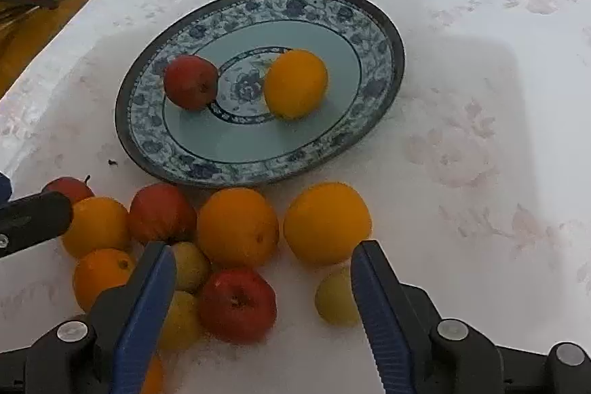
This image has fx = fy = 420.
<question>Which horizontal direction in the frame leads the red apple at (x=191, y=83) to the small yellow-green fruit at (x=334, y=296)?</question>
<answer>Right.</answer>
<question>With the small yellow-green fruit at (x=334, y=296) as the destination, does the blue-patterned plate at (x=374, y=34) travel closer to the camera or farther from the camera?</question>
<answer>Closer.</answer>
<question>which direction does the red apple at (x=191, y=83) need to be dragged to reach the blue-patterned plate at (x=374, y=34), right or left?</question>
<answer>Right.</answer>
<question>in the photo, does the orange at (x=296, y=83) have to go down or up to get to the small yellow-green fruit at (x=334, y=296)?</question>
<answer>Down.</answer>
<question>Toward the red apple at (x=191, y=83): must the orange at (x=296, y=83) shift left or right in the frame?</question>
<answer>Left.</answer>
<question>If someone slid the small yellow-green fruit at (x=334, y=296) over to the blue-patterned plate at (x=374, y=34), would it travel up or down in the frame?</question>
<answer>Up.</answer>
<question>Up or down: where is the small yellow-green fruit at (x=334, y=296) in the image relative to the red apple at (x=191, y=83)?</question>
<answer>Down.</answer>
